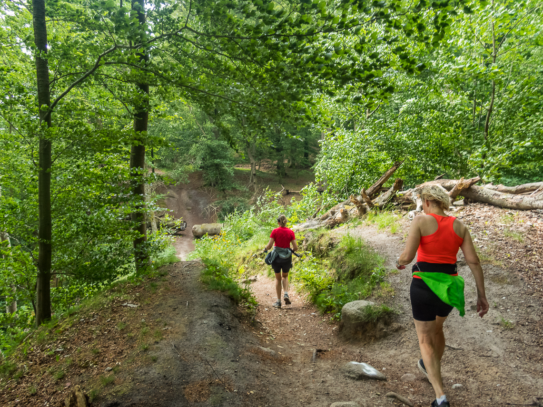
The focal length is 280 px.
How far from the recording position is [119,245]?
228 inches

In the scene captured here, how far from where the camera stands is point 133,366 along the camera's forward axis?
11.0ft

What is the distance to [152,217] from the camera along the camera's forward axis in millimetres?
6675

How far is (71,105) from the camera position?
4.87 m

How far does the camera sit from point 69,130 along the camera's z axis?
15.2ft

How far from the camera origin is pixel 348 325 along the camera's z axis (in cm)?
497

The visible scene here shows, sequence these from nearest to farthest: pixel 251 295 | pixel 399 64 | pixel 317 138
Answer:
pixel 399 64 < pixel 251 295 < pixel 317 138

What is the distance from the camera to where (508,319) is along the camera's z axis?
4150 mm

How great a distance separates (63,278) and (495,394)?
7857 millimetres

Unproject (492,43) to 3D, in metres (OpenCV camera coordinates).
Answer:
(6.92, -5.00, 8.85)

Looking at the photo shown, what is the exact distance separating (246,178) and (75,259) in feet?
82.5

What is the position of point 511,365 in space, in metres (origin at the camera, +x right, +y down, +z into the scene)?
(2.89, 1.94, 3.44)

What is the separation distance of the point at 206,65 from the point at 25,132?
3.85 m

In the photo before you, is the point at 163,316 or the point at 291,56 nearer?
the point at 291,56

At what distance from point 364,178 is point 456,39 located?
5.35 meters

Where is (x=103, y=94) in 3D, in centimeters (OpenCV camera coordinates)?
(-355, -231, 597)

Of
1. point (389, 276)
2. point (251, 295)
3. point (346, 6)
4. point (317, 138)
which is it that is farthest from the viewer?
point (317, 138)

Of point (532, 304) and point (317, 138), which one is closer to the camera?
point (532, 304)

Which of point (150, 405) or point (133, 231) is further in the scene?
point (133, 231)

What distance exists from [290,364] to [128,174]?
4.53 metres

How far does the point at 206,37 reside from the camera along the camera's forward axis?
11.5ft

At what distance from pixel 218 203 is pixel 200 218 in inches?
103

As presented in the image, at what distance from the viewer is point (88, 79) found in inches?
187
